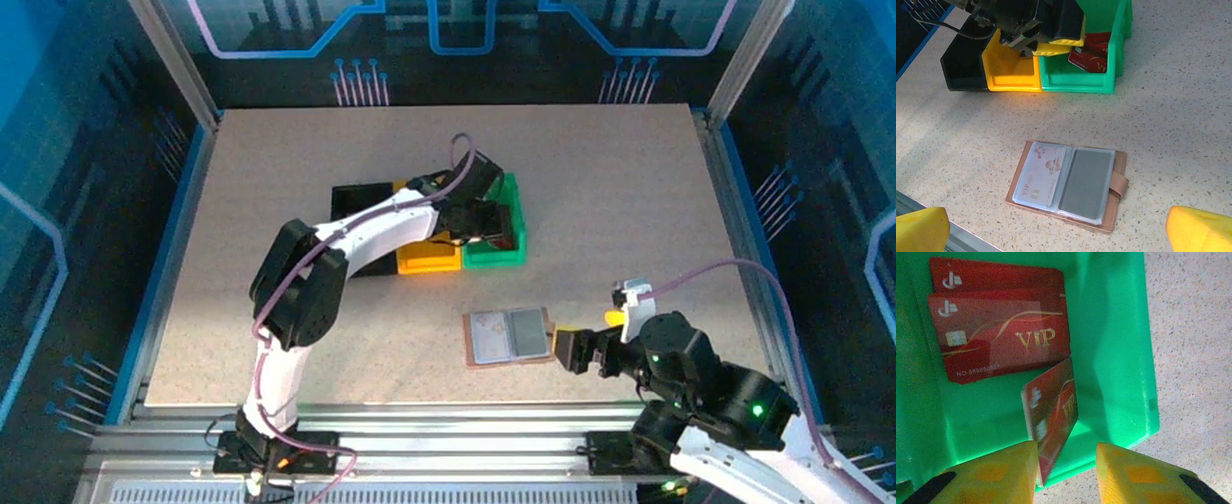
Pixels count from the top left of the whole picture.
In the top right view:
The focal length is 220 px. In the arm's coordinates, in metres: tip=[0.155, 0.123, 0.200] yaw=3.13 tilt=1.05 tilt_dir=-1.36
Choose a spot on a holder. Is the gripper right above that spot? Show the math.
Holder: at (1120, 182)
Where the gripper would land: (1117, 249)
Offset right in the picture ≈ 0.015 m
Offset up in the picture ≈ 0.072 m
Picture right, in the arm's axes = (cos(yaw), sin(yaw)) = (cos(3.13), sin(3.13)) = (-1.000, 0.012)
Picture up, in the arm's axes = (-sin(yaw), cos(yaw)) = (-0.012, -1.000)
Move = offset right · picture right + offset up · picture up = 0.015 · (-1.000, 0.012) + 0.072 · (-0.012, -1.000) = (-0.016, -0.072) m
Goal = tip + move = (0.155, 0.123) + (-0.016, -0.072) = (0.139, 0.051) m
Distance to move = √((-0.016)² + (-0.072)²) = 0.074 m
Lined up (within 0.02 m)? 0.074 ≥ 0.02, so no
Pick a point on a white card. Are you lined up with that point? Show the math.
White card: at (1041, 174)
Where the gripper would land: (1117, 249)
Offset right in the picture ≈ -0.090 m
Offset up in the picture ≈ 0.100 m
Picture right, in the arm's axes = (cos(yaw), sin(yaw)) = (cos(3.13), sin(3.13)) = (-1.000, 0.012)
Picture up, in the arm's axes = (-sin(yaw), cos(yaw)) = (-0.012, -1.000)
Move = offset right · picture right + offset up · picture up = -0.090 · (-1.000, 0.012) + 0.100 · (-0.012, -1.000) = (0.089, -0.101) m
Goal = tip + move = (0.155, 0.123) + (0.089, -0.101) = (0.244, 0.022) m
Distance to move = √(0.089² + (-0.101)²) = 0.135 m
Lined up (within 0.02 m)? 0.135 ≥ 0.02, so no
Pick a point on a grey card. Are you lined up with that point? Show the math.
Grey card: at (1089, 182)
Where the gripper would land: (1117, 249)
Offset right in the picture ≈ -0.022 m
Offset up in the picture ≈ 0.078 m
Picture right, in the arm's axes = (cos(yaw), sin(yaw)) = (cos(3.13), sin(3.13)) = (-1.000, 0.012)
Picture up, in the arm's axes = (-sin(yaw), cos(yaw)) = (-0.012, -1.000)
Move = offset right · picture right + offset up · picture up = -0.022 · (-1.000, 0.012) + 0.078 · (-0.012, -1.000) = (0.021, -0.078) m
Goal = tip + move = (0.155, 0.123) + (0.021, -0.078) = (0.176, 0.045) m
Distance to move = √(0.021² + (-0.078)²) = 0.081 m
Lined up (within 0.02 m)? 0.081 ≥ 0.02, so no
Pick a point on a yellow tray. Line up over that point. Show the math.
Yellow tray: at (1011, 78)
Where the gripper would land: (1117, 249)
Offset right in the picture ≈ -0.138 m
Offset up in the picture ≈ 0.274 m
Picture right, in the arm's axes = (cos(yaw), sin(yaw)) = (cos(3.13), sin(3.13)) = (-1.000, 0.012)
Picture up, in the arm's axes = (-sin(yaw), cos(yaw)) = (-0.012, -1.000)
Move = offset right · picture right + offset up · picture up = -0.138 · (-1.000, 0.012) + 0.274 · (-0.012, -1.000) = (0.135, -0.276) m
Goal = tip + move = (0.155, 0.123) + (0.135, -0.276) = (0.290, -0.153) m
Distance to move = √(0.135² + (-0.276)²) = 0.307 m
Lined up before the move (within 0.02 m)? 0.307 ≥ 0.02, so no
